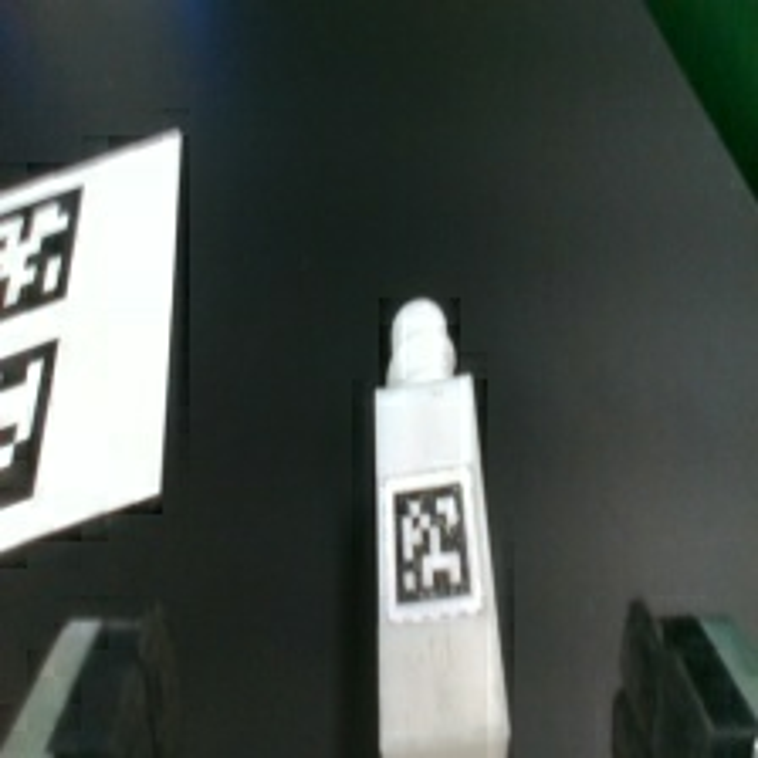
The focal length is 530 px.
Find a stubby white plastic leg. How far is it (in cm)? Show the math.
Position in the image: (441, 661)
Edges: (381, 530), (486, 529)
Span in the image = √((486 − 381)² + (530 − 529)²) = 105 px
Actual span ≈ 2.8 cm
Distance from the camera = focal length × actual span ÷ span in the image = 530 × 2.8 ÷ 105 = 14.1 cm
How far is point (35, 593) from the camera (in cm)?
19.0
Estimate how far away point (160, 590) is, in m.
0.185
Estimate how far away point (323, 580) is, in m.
0.179
